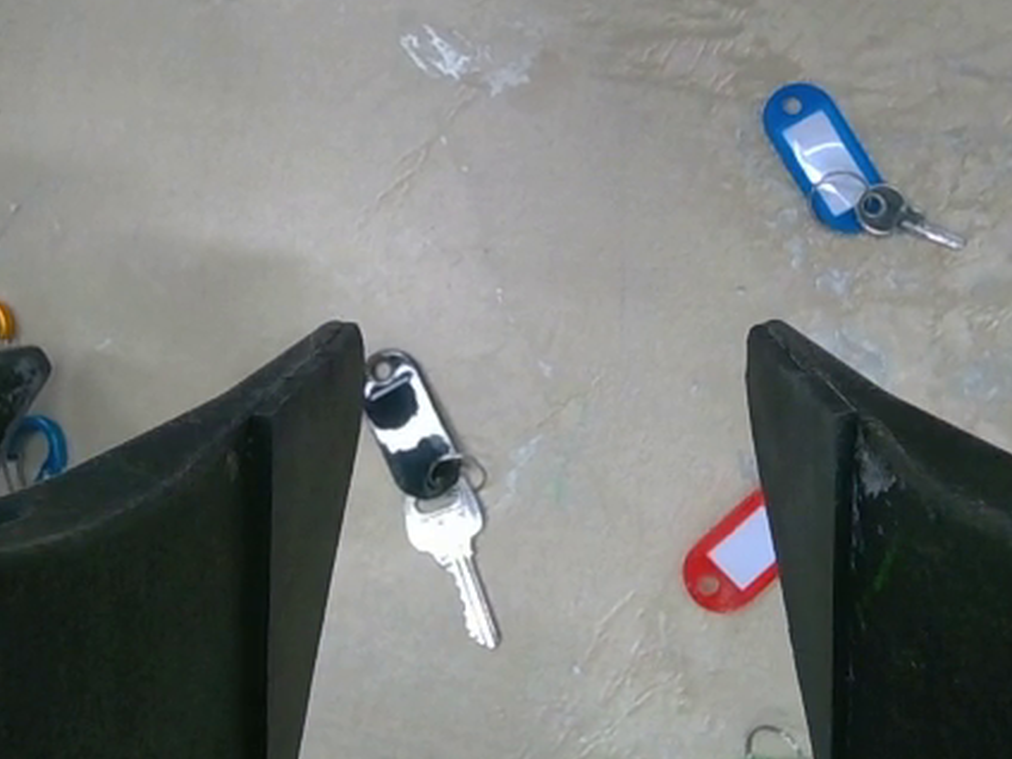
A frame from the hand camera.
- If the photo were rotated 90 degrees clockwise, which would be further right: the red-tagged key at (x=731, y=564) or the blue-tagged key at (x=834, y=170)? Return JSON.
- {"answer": "the blue-tagged key"}
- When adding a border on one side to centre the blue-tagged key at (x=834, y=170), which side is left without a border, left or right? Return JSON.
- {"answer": "left"}
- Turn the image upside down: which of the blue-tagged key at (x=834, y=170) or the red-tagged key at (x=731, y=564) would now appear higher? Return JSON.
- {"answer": "the red-tagged key"}
